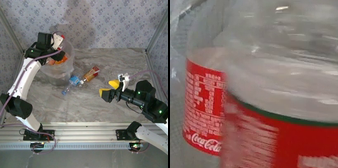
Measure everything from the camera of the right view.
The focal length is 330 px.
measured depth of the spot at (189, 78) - 6.9 inches
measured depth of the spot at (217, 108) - 6.6 inches
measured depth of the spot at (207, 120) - 6.7 inches
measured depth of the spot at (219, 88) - 6.5 inches
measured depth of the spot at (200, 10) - 8.3 inches
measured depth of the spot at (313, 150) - 4.8 inches
